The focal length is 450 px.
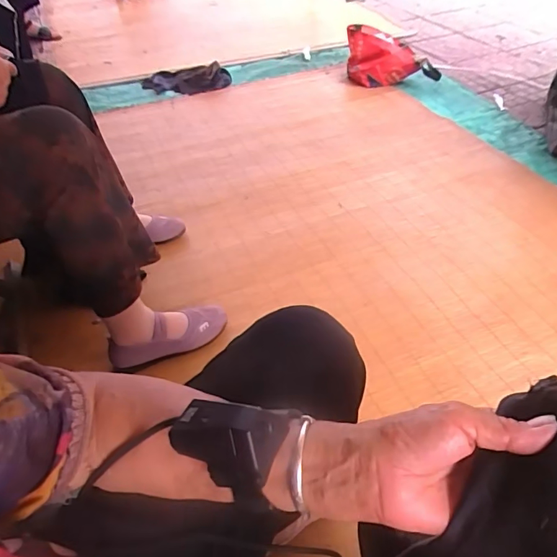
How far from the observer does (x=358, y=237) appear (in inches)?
43.33

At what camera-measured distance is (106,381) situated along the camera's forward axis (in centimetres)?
34.1

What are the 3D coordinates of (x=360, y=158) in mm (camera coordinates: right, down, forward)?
(246, -362, 1366)

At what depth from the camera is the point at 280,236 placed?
3.720 ft

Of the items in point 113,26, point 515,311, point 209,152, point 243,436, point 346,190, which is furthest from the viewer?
point 113,26

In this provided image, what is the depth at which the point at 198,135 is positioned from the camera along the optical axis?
1528 millimetres

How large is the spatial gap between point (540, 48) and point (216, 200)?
5.412 feet

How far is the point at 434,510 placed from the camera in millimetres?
245

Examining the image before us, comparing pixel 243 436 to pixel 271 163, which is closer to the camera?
pixel 243 436

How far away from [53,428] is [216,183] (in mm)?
1103

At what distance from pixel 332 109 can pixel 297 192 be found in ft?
1.707

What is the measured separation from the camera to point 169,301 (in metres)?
1.004

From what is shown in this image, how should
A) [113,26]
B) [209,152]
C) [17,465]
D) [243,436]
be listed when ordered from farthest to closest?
[113,26], [209,152], [17,465], [243,436]

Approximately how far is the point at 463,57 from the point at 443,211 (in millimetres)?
1161

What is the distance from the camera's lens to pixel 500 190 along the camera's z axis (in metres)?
1.229

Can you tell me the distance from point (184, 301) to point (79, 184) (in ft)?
1.272

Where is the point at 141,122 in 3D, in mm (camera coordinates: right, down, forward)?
(-481, -548, 1611)

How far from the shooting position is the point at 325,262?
1046 mm

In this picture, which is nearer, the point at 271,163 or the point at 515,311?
the point at 515,311

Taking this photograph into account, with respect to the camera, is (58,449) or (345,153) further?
(345,153)

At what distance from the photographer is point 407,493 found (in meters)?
0.244

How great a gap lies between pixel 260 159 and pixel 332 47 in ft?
3.142

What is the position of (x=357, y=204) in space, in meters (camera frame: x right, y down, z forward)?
(0.212, -0.199, 1.213)
